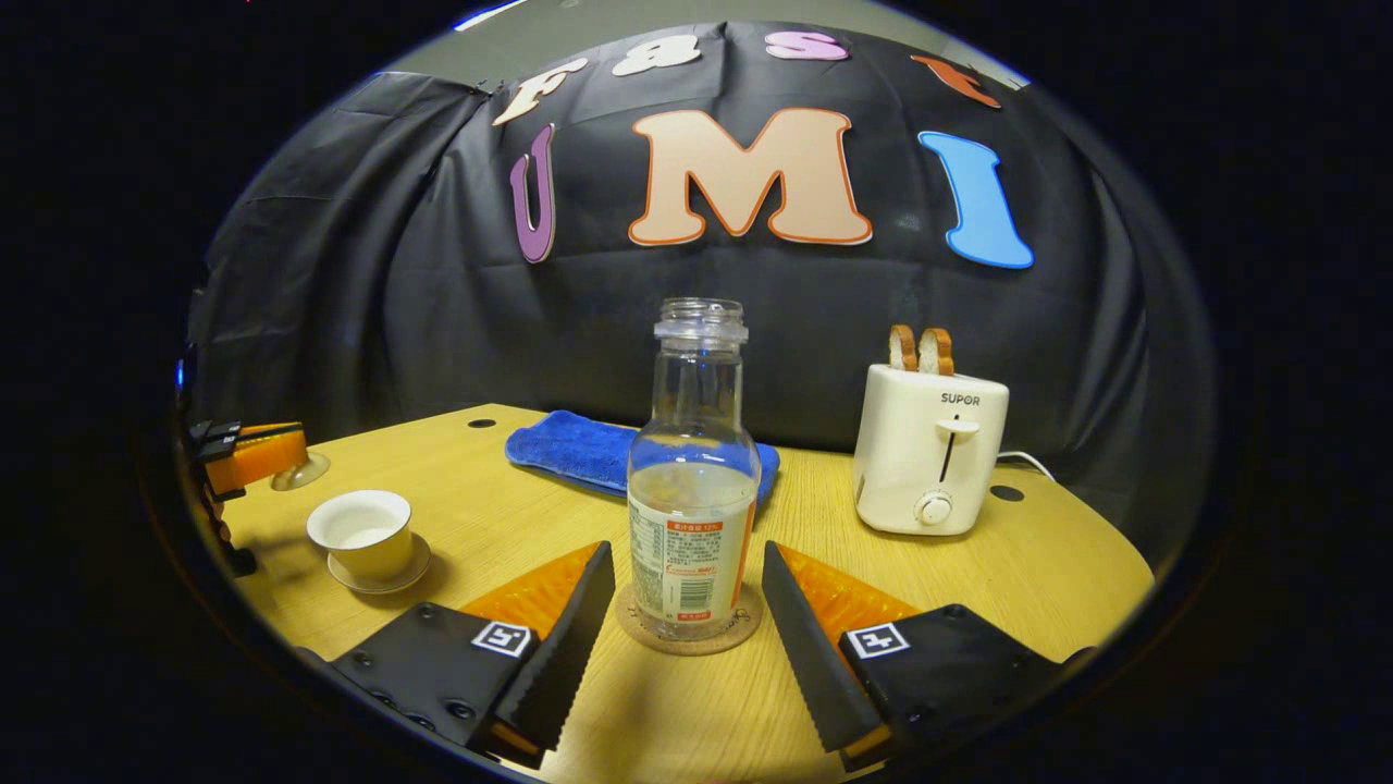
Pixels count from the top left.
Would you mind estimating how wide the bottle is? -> 5.6 centimeters.
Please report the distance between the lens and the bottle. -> 13.5 centimeters.
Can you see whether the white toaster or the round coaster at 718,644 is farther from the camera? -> The white toaster.
